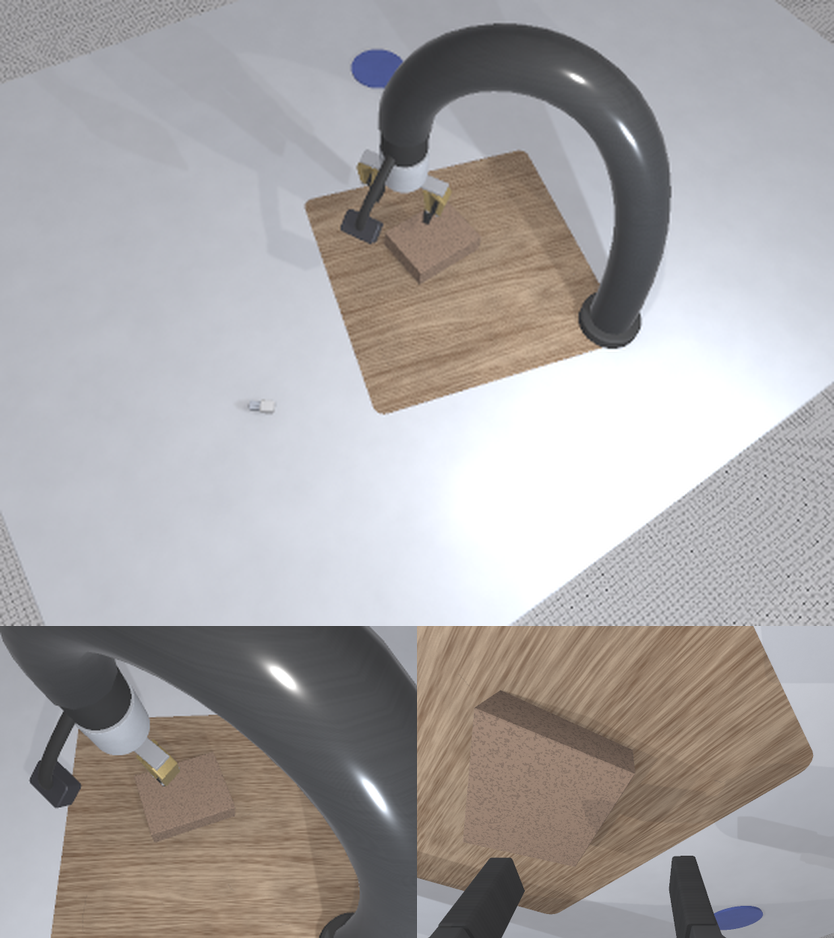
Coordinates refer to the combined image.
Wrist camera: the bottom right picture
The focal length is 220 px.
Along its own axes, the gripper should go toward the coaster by 0.201 m right and 0.299 m down.
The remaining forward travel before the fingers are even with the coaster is 0.158 m.
